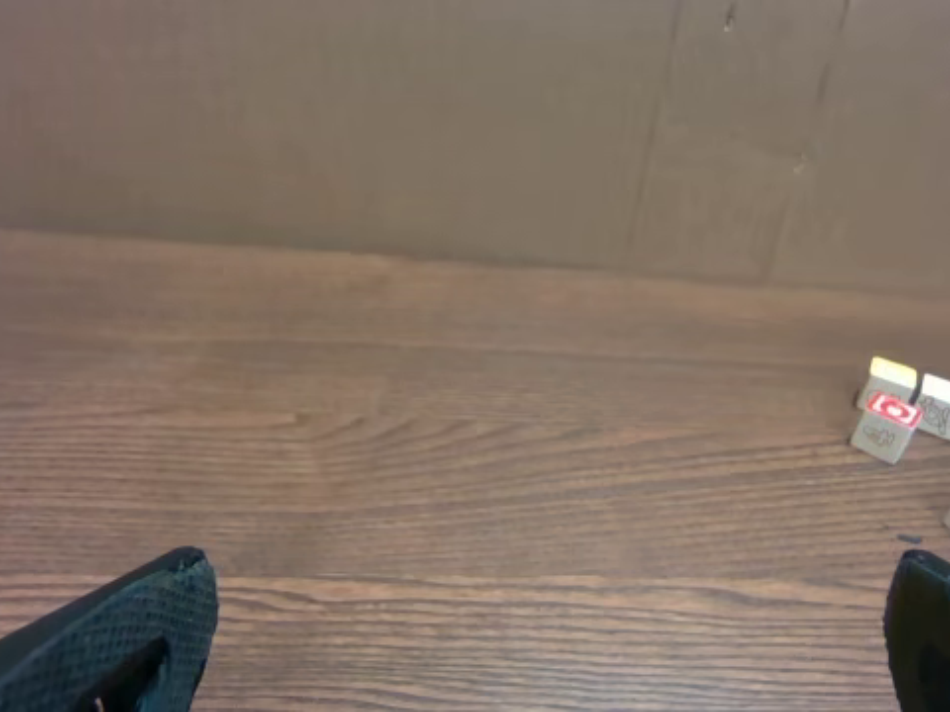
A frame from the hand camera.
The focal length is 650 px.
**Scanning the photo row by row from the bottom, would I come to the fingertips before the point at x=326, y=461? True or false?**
True

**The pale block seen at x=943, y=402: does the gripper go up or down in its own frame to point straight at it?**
Down

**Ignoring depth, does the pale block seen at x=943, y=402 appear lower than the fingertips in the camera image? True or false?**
False

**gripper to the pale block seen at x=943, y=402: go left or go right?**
Right

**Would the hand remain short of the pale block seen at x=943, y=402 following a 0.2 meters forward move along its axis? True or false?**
True

